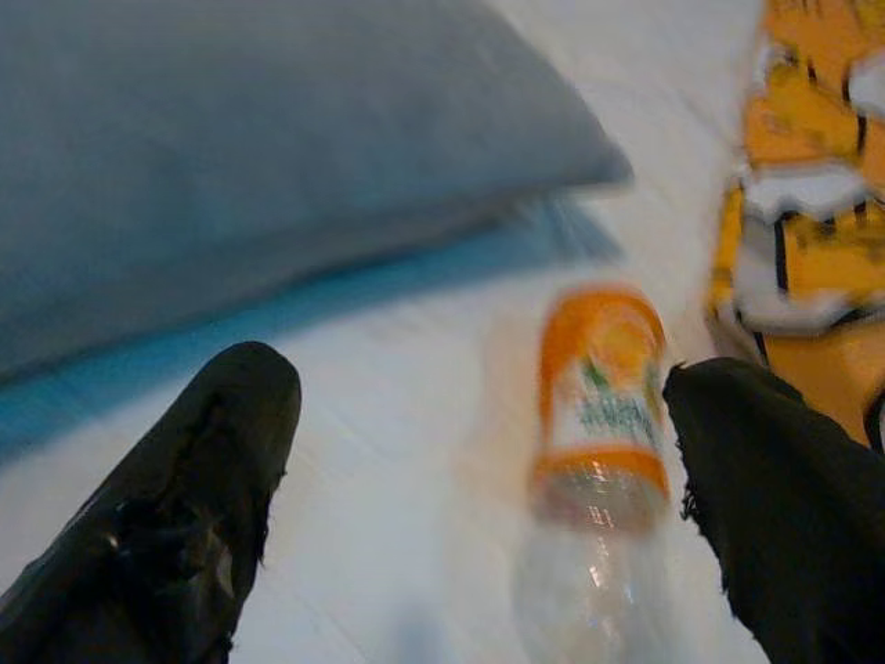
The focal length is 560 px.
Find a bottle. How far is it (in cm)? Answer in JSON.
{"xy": [598, 473], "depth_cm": 21.5}
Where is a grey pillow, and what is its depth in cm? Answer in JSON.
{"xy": [208, 152], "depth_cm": 21.6}
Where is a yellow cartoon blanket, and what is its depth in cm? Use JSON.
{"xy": [799, 256], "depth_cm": 32.7}
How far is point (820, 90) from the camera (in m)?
0.457
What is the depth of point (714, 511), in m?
0.086
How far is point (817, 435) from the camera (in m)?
0.071
